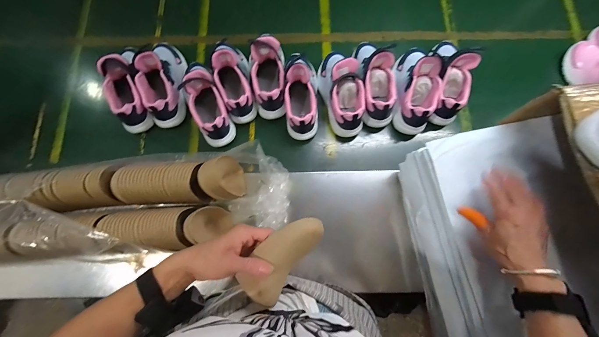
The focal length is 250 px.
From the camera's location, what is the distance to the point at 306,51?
79.0cm

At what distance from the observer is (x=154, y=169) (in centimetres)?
46.0

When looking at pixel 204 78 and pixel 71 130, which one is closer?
pixel 204 78

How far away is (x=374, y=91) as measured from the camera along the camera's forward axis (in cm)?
62.0

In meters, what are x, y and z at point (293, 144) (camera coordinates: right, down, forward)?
(-0.015, -0.061, 0.637)

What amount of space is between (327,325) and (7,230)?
54.5 cm

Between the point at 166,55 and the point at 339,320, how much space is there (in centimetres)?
69.2

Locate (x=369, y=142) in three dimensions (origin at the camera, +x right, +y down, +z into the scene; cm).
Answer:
(17.8, -6.5, 64.5)

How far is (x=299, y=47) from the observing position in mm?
772

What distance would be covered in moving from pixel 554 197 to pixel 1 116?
131.4cm

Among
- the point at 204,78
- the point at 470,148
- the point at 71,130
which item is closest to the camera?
the point at 470,148

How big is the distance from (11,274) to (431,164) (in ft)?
5.670

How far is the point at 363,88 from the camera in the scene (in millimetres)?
585

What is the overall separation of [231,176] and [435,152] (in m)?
0.423

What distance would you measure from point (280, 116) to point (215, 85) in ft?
0.542

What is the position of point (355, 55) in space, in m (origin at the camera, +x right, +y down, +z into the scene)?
(0.148, -0.300, 0.670)

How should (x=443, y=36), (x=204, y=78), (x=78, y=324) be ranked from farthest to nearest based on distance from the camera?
1. (x=443, y=36)
2. (x=204, y=78)
3. (x=78, y=324)

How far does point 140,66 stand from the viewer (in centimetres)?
57.1

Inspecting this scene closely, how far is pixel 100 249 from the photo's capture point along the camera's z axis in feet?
1.357

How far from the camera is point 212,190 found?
0.480 metres

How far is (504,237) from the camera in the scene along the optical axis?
341mm

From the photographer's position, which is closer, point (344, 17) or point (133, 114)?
point (133, 114)

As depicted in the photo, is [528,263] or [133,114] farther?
[133,114]
